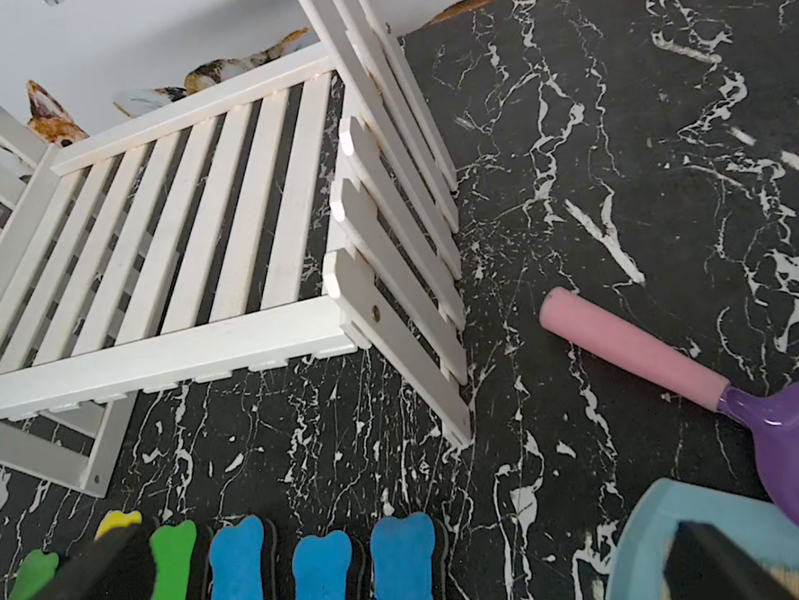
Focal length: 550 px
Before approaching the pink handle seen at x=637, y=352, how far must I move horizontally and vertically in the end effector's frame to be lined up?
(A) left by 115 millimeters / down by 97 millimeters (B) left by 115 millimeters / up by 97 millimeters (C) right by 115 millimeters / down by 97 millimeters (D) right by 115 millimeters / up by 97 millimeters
(C) right by 115 millimeters / down by 97 millimeters
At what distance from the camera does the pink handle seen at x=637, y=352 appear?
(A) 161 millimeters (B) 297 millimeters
(B) 297 millimeters
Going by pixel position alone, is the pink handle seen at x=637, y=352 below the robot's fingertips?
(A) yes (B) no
(B) no
